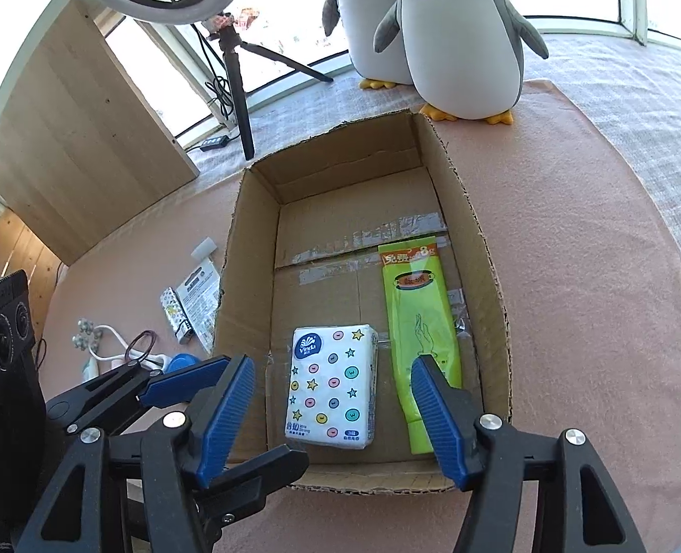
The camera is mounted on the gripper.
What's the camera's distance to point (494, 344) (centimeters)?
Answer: In this image, the depth of point (494, 344) is roughly 14.4 centimetres.
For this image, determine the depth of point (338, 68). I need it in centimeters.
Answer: Point (338, 68) has a depth from the camera of 42.3 centimetres.
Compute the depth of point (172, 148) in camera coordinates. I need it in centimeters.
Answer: Seen from the camera, point (172, 148) lies at a depth of 39.7 centimetres.
